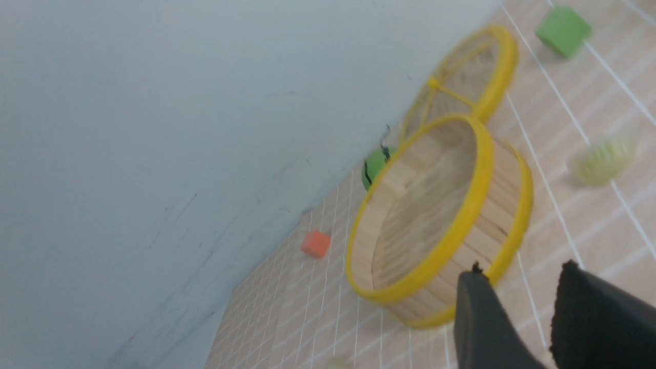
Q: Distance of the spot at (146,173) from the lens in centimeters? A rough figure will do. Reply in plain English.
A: Looking through the camera, the spot at (146,173) is about 87 centimetres away.
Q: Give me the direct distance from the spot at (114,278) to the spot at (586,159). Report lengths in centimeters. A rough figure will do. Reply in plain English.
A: The spot at (114,278) and the spot at (586,159) sit about 93 centimetres from each other.
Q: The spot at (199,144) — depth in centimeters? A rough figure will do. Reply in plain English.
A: From the viewpoint of this photo, the spot at (199,144) is 85 centimetres away.
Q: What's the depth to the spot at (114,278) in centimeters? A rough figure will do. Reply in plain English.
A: Looking through the camera, the spot at (114,278) is about 99 centimetres away.
